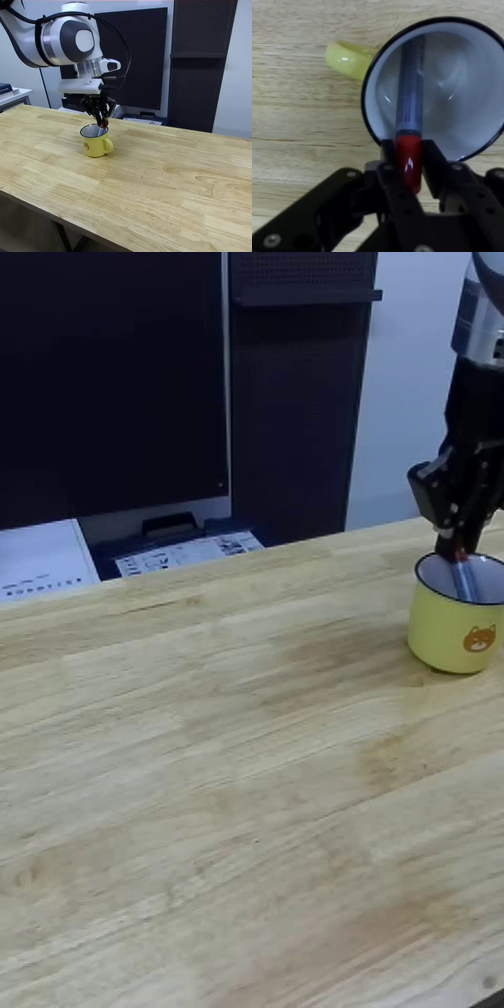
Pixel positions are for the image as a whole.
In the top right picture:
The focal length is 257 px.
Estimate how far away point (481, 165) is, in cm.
27.5
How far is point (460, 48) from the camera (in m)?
0.193
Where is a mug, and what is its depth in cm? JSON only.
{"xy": [488, 112], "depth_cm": 17.6}
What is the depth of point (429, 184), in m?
0.150
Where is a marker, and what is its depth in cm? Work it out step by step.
Location: (410, 94)
Edge pixels: (396, 113), (422, 114)
Size in pixels = sqrt((422 - 396)**2 + (114 - 113)**2) = 26 px
True size ~ 1.7 cm
Distance = focal length * true size / size in pixels = 257 * 1.7 / 26 = 16.8 cm
